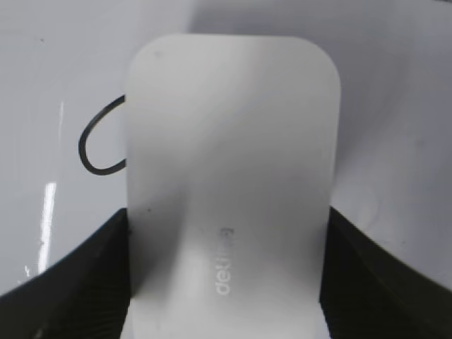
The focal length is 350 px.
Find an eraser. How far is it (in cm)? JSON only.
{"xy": [229, 177], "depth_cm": 10.6}
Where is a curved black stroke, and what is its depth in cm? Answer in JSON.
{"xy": [82, 145], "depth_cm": 17.5}
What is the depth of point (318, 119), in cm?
10.2
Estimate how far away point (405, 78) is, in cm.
14.7
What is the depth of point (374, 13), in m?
0.145
